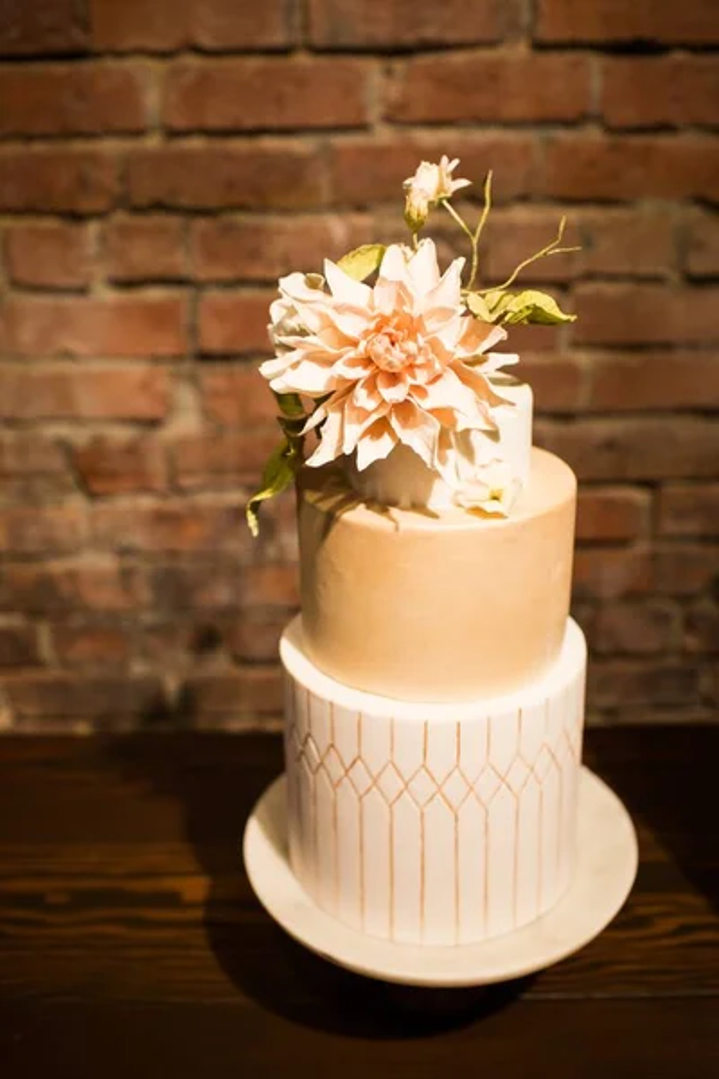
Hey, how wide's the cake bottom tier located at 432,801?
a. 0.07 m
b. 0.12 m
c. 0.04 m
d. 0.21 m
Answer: d
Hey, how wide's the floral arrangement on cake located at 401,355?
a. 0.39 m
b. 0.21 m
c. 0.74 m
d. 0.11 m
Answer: b
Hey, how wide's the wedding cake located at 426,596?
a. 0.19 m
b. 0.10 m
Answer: a
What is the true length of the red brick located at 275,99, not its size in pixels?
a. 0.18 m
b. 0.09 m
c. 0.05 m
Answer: a
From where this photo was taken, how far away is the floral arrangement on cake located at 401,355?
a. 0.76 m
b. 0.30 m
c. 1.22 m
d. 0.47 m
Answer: c
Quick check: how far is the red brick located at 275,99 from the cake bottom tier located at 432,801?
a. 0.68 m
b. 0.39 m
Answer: a
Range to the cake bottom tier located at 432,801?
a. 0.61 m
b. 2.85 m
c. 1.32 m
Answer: c
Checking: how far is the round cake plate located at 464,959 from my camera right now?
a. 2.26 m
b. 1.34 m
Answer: b
